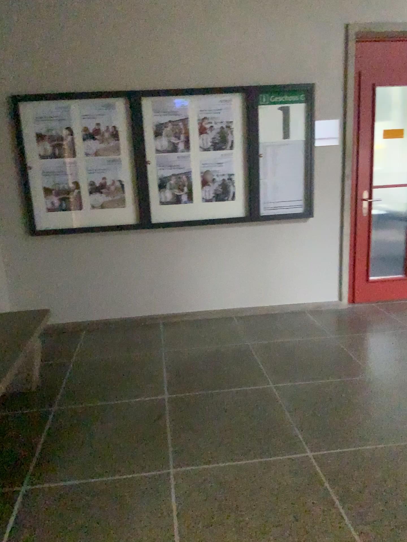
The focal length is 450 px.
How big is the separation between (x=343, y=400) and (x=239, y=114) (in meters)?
2.44

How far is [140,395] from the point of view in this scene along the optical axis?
2801 mm

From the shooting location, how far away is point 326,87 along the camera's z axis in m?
3.84

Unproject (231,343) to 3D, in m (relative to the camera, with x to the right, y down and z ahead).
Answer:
(0.23, 0.62, 3.56)

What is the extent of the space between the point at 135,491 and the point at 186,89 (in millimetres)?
3016

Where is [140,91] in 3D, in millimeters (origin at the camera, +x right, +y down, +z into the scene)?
(-513, -1427, 3688)

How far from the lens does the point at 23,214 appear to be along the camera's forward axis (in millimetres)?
3809

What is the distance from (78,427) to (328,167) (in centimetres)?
295

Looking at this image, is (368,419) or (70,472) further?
(368,419)

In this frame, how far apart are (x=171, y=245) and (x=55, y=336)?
1.25 meters

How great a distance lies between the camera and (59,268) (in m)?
3.95

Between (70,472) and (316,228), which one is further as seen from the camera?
(316,228)

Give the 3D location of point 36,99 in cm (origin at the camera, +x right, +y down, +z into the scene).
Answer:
(-134, -133, 362)

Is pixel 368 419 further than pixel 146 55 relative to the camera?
No

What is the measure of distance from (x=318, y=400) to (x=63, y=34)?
10.8 ft

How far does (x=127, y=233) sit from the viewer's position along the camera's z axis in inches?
155

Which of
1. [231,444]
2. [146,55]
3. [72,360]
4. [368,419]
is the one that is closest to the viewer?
[231,444]

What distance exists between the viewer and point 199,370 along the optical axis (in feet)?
10.2

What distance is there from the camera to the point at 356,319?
394cm

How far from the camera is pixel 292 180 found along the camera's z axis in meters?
4.00

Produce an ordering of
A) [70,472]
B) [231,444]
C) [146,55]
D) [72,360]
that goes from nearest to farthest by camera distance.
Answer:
1. [70,472]
2. [231,444]
3. [72,360]
4. [146,55]

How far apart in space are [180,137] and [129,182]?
0.57 meters

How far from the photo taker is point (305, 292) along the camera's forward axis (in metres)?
4.25
